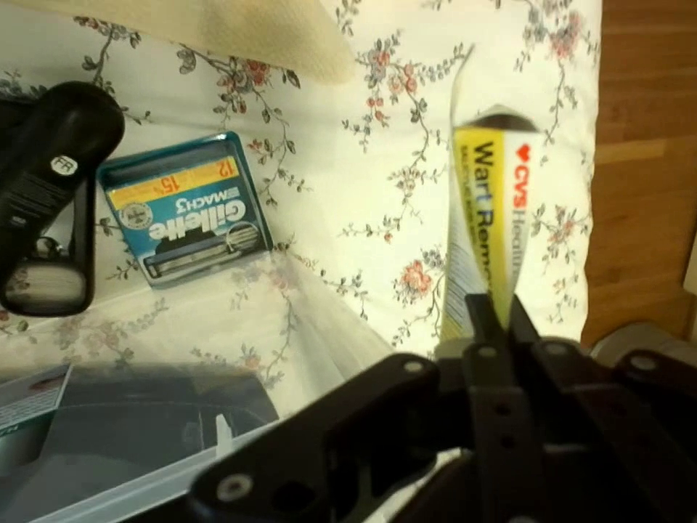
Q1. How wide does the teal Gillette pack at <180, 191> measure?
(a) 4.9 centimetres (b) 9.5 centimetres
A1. b

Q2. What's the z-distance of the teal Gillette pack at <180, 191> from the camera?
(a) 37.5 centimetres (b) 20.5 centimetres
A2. a

